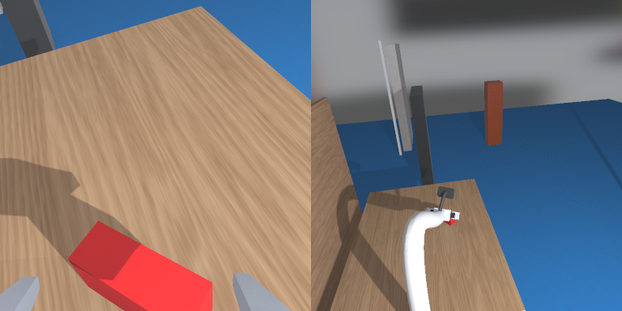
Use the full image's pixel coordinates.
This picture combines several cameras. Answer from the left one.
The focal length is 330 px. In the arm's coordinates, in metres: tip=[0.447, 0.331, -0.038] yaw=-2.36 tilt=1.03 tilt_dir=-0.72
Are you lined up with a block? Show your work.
Block: at (137, 274)
Where the gripper would land if lowered straight down: (147, 307)
Offset right in the picture: about -0.006 m
Offset up in the picture: about 0.017 m
Picture right, in the arm's axes = (cos(yaw), sin(yaw)) = (cos(-2.36), sin(-2.36)) = (-0.710, -0.704)
Picture up, in the arm's axes = (-sin(yaw), cos(yaw)) = (0.704, -0.710)
Move = offset right * picture right + offset up * picture up = -0.006 * (-0.710, -0.704) + 0.017 * (0.704, -0.710) = (0.016, -0.008) m
Goal = tip + move = (0.447, 0.331) + (0.016, -0.008) = (0.463, 0.323) m
Distance to move = sqrt(0.016^2 + (-0.008)^2) = 0.018 m
Lined up (within 0.02 m)? 0.018 < 0.02, so yes
